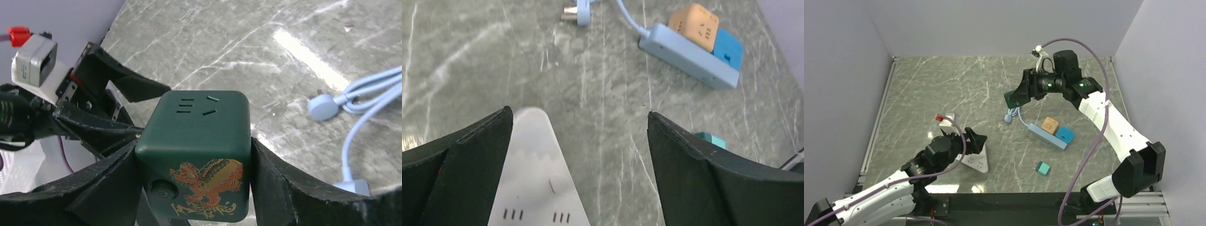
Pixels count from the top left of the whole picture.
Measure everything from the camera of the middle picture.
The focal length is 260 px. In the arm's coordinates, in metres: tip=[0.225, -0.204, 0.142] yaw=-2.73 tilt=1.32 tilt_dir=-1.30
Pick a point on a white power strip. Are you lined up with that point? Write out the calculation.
White power strip: pixel (534, 190)
Going straight down, the gripper lands at: (531, 141)
Gap right in the image ≈ 0.009 m
Gap up in the image ≈ -0.038 m
Image right, in the arm's axes = (cos(yaw), sin(yaw)) = (cos(-2.73), sin(-2.73)) = (-0.916, -0.400)
Image up, in the arm's axes = (-sin(yaw), cos(yaw)) = (0.400, -0.916)
Move = gap right × image right + gap up × image up = 0.009 × (-0.916, -0.400) + (-0.038) × (0.400, -0.916) = (-0.023, 0.031) m
New position = tip + move = (0.225, -0.204) + (-0.023, 0.031) = (0.202, -0.173) m
Distance to move = √((-0.023)² + 0.031²) = 0.039 m
Lined up (within 0.02 m)? 0.039 ≥ 0.02, so no
